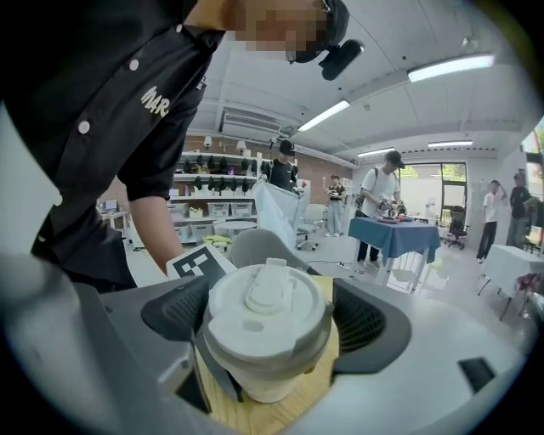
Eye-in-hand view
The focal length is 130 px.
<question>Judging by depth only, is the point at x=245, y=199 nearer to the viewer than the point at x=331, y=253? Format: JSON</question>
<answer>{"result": false}</answer>
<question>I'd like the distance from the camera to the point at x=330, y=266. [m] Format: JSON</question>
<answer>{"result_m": 1.81}</answer>
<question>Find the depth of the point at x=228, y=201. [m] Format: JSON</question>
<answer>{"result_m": 2.71}</answer>
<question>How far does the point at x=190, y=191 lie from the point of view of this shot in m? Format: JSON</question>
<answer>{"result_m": 2.47}</answer>
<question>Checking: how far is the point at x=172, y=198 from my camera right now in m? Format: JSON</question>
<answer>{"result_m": 2.17}</answer>
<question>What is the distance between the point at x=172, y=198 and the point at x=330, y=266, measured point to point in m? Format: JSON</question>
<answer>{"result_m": 3.07}</answer>
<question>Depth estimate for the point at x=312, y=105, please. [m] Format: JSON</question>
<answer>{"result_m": 2.08}</answer>
